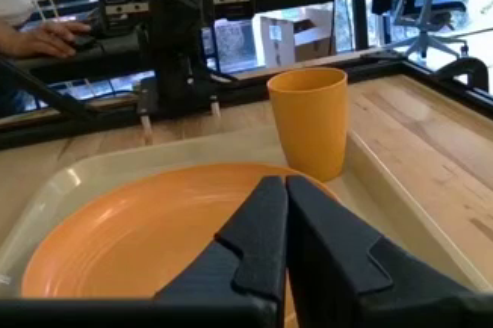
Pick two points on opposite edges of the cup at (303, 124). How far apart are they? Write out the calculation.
True size ≈ 6.9 cm
Opposite edges: (277, 124), (347, 124)
Size in the image = 347 - 277 = 70 px
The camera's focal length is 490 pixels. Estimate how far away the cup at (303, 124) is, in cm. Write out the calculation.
Distance = focal length * true size / size in the image = 490 * 6.9 / 70 = 48.3 cm
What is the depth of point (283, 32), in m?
3.03
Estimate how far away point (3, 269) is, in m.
0.42
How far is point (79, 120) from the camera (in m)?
0.77
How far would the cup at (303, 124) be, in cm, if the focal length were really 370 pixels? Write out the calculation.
Distance = focal length * true size / size in the image = 370 * 6.9 / 70 = 36.5 cm
